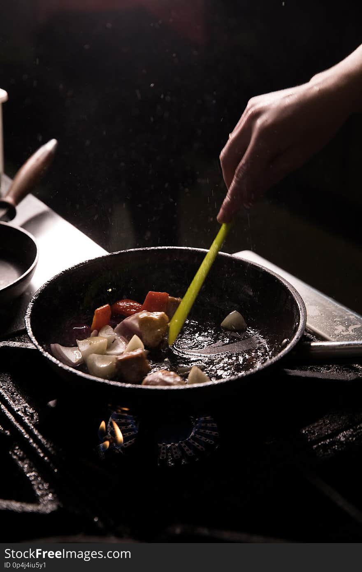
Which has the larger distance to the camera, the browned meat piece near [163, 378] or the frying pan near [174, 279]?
frying pan

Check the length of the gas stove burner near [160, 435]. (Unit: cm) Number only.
11.2

